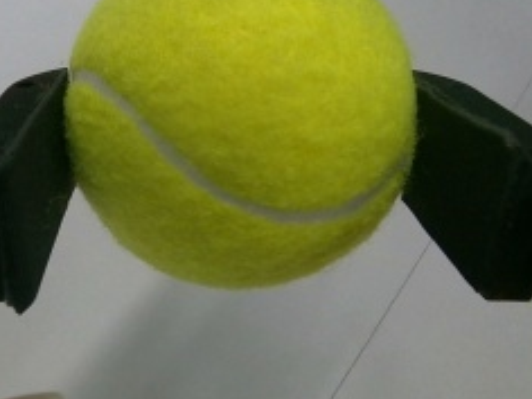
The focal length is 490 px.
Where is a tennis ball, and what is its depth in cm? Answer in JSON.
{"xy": [240, 93], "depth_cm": 7.8}
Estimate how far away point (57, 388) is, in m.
0.160
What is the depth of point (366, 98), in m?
0.083
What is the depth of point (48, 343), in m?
0.167
